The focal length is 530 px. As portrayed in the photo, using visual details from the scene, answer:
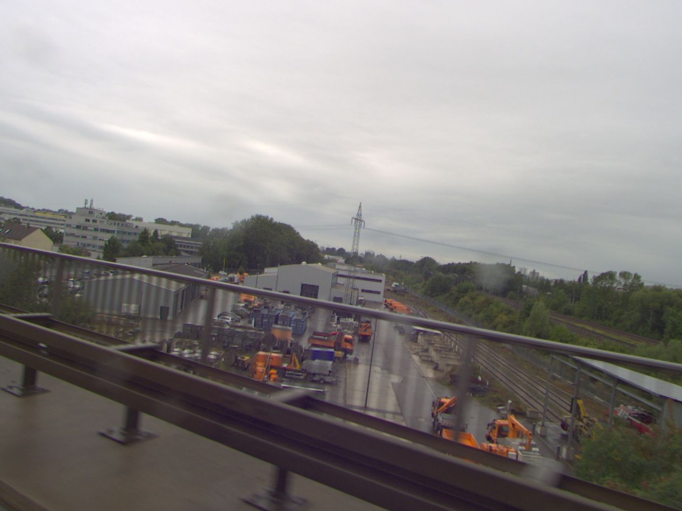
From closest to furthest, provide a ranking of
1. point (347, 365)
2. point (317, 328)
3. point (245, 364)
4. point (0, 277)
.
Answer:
1. point (317, 328)
2. point (0, 277)
3. point (245, 364)
4. point (347, 365)

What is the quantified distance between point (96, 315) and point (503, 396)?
68.6 m

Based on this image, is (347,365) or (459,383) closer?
(459,383)

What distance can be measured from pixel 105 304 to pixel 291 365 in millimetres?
60270

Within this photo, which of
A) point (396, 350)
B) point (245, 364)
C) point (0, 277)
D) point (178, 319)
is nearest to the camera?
point (396, 350)

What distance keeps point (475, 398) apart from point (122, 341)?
47011 millimetres

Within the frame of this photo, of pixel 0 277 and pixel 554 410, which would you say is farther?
pixel 554 410

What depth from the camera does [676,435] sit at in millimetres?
21730

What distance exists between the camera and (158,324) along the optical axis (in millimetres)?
4938

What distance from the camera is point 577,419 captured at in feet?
173

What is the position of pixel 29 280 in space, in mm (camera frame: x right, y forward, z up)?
(-3589, 6126, -286)

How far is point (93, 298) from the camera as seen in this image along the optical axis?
5412 mm

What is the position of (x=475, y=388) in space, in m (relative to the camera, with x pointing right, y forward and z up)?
(17.47, 68.01, -16.51)

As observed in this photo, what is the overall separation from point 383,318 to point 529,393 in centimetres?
7597

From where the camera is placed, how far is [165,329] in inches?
191

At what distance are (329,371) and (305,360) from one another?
3362 mm

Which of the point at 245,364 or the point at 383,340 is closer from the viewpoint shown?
the point at 383,340

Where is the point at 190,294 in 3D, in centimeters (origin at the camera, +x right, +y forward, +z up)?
(-132, 464, -33)

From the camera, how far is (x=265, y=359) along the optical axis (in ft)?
209

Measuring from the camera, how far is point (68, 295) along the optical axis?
5.66 meters

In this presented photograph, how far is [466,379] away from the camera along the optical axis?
7063 cm

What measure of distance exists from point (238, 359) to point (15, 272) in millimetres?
62121

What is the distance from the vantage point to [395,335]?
11.8ft
